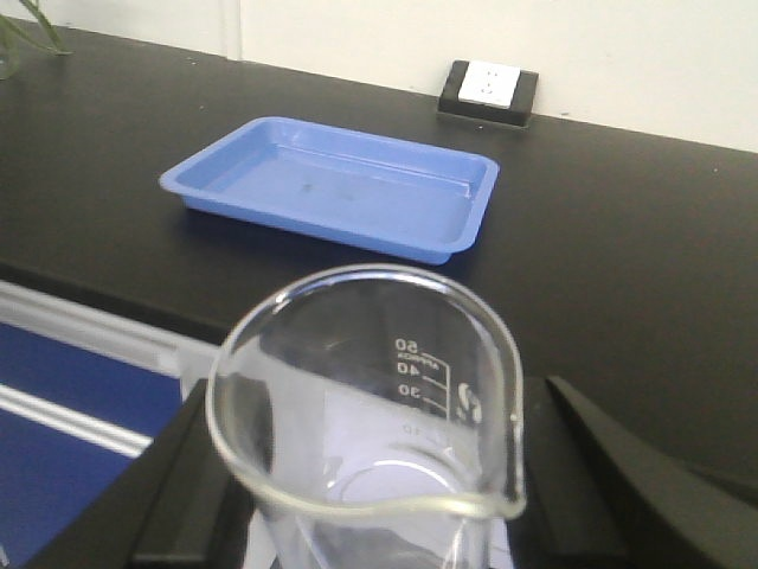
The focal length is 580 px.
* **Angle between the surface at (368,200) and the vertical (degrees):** 89
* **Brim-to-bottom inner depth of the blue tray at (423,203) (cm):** 2.9
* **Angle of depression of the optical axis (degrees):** 34
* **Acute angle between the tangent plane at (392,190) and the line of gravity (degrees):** 90
